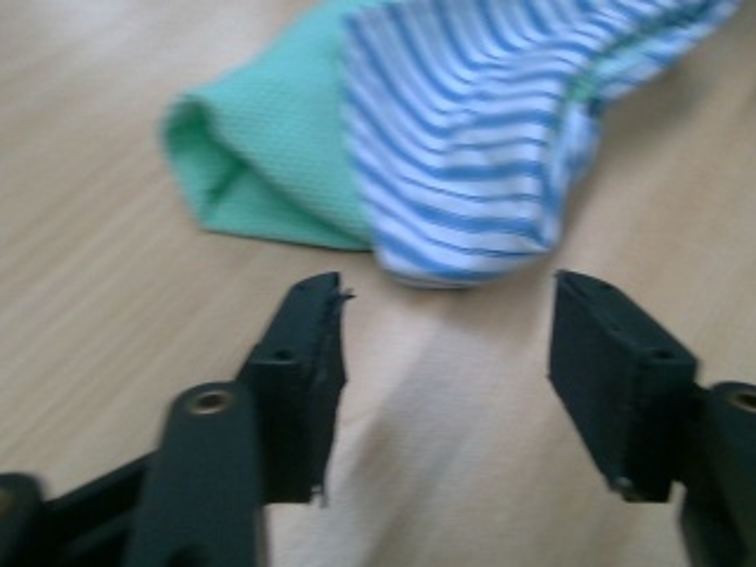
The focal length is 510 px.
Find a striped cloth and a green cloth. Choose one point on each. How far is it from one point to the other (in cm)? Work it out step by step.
Striped cloth: at (487, 79), depth: about 19.3 cm
Green cloth: at (253, 126), depth: about 16.0 cm
Gap across the image: about 8.4 cm
Depth gap = 19.3 - 16.0 = 3.3 cm
Straight-line distance = sqrt(gap across the image^2 + depth gap^2) = sqrt(8.4^2 + 3.3^2) = 9.0 cm
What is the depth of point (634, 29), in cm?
18.8
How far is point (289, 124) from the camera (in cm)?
16.4
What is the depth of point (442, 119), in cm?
18.5
